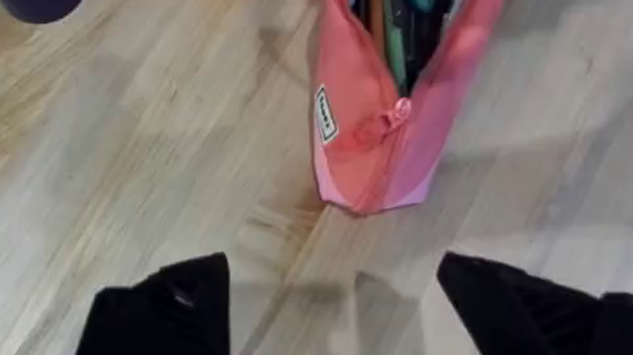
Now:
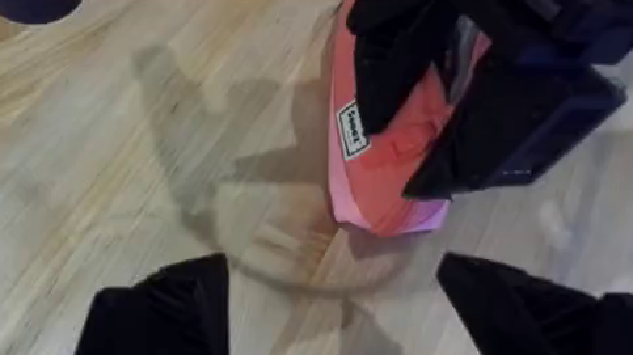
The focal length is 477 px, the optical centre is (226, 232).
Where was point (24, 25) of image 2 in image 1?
[36, 26]
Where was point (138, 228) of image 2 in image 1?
[144, 214]
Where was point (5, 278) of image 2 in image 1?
[39, 262]
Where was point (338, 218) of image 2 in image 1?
[323, 196]
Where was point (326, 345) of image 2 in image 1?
[310, 312]
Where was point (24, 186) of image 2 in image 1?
[47, 182]
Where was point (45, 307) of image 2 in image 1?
[72, 285]
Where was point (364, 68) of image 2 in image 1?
moved
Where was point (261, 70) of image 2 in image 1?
[256, 48]
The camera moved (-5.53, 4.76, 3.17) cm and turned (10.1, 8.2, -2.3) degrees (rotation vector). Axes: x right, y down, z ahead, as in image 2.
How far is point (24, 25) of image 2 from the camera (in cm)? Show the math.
Match in image 1: (36, 26)
Lens distortion: small
Corrected for the turn = (36, 26) rotated by (-10.1, -8.2, 2.3) degrees = (-27, 101)
Shift in y = 101 - 25 = 76 px
Pixels from centre = 101 - 232 = -131 px
Depth = (focal length * move down - pixels from centre * move ahead) / shift = (477 * 4.76 - (-131) * 3.17) / 76 = (2270.52 - (-415.27)) / 76 = 2685.79 / 76 = 35.3 cm
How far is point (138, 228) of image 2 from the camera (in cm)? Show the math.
Match in image 1: (144, 214)
Lens distortion: small
Corrected for the turn = (144, 214) rotated by (-10.1, -8.2, 2.3) degrees = (69, 295)
Shift in x = 69 - 138 = -69 px
Pixels from centre = 69 - 226 = -157 px
Depth = (focal length * move right - pixels from centre * move ahead) / shift = (477 * (-5.53) - (-157) * 3.17) / (-69) = (-2637.81 - (-497.69)) / (-69) = -2140.12 / (-69) = 31.0 cm
